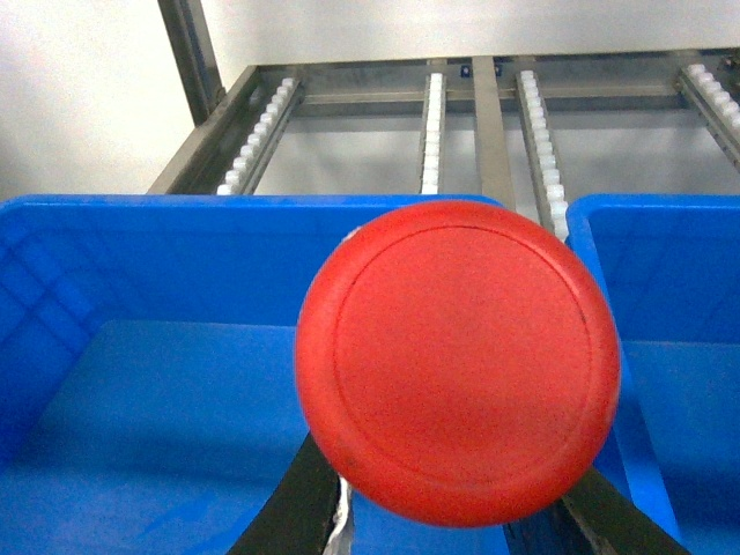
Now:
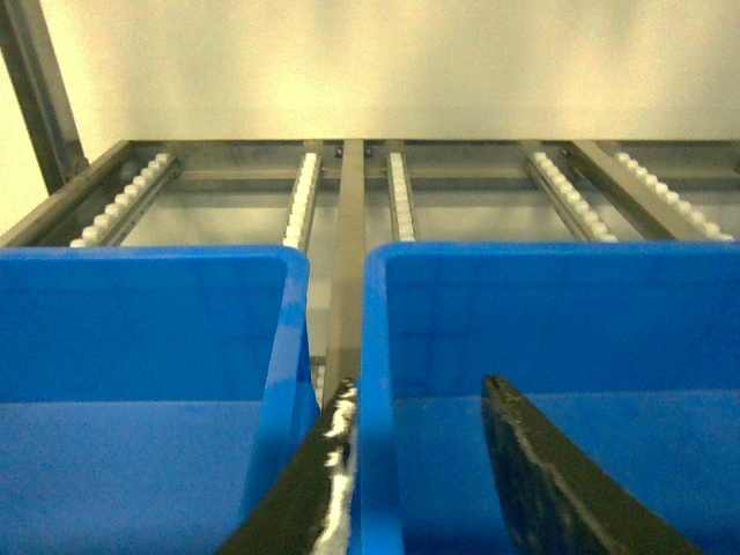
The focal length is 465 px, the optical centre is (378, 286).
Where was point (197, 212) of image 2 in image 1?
[320, 136]
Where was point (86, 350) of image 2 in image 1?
[285, 285]
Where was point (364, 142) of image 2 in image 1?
[494, 60]
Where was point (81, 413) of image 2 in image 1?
[275, 336]
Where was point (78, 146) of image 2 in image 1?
[216, 74]
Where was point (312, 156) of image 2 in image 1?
[438, 77]
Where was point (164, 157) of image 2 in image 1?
[290, 82]
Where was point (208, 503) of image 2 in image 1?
hidden
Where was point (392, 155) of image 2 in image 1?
[524, 73]
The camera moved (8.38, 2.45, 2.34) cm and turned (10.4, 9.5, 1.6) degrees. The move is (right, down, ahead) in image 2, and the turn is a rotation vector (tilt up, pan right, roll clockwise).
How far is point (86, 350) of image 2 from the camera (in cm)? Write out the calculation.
Match in image 1: (285, 285)
Lens distortion: small
With the camera's turn undone = (285, 285) rotated by (-10.4, -9.5, -1.6) degrees = (200, 377)
Disparity in x = 200 - 86 = 114 px
Pixels from centre = 200 - 378 = -178 px
Depth = (focal length * move right - pixels from centre * move ahead) / disparity = (465 * 8.38 - (-178) * 2.34) / 114 = (3896.7 - (-416.52)) / 114 = 4313.22 / 114 = 37.8 cm
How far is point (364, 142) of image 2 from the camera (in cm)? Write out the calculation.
Match in image 1: (494, 60)
Lens distortion: small
With the camera's turn undone = (494, 60) rotated by (-10.4, -9.5, -1.6) degrees = (405, 159)
Disparity in x = 405 - 364 = 41 px
Pixels from centre = 405 - 378 = 27 px
Depth = (focal length * move right - pixels from centre * move ahead) / disparity = (465 * 8.38 - 27 * 2.34) / 41 = (3896.7 - 63.18) / 41 = 3833.52 / 41 = 93.5 cm
